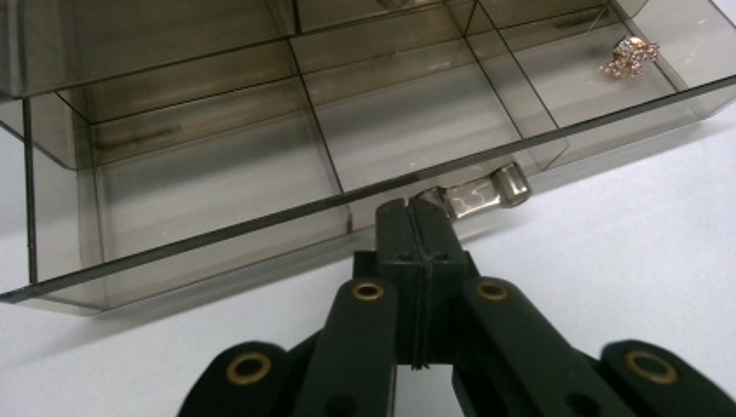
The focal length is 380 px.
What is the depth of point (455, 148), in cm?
13.8
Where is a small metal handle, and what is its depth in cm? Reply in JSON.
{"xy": [481, 191], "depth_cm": 10.0}
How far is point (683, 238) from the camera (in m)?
0.130
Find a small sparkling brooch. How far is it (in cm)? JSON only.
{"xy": [630, 56], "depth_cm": 15.3}
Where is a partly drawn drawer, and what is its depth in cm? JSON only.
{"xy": [348, 131], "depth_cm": 13.8}
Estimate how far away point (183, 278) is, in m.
0.107
